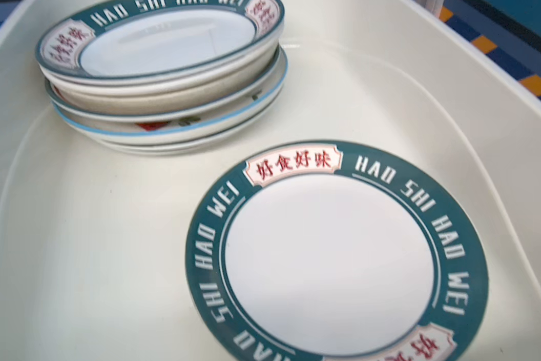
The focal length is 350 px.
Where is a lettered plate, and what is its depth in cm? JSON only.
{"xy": [335, 263], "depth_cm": 23.4}
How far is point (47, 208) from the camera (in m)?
0.248
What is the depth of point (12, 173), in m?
0.223
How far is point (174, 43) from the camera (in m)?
0.333
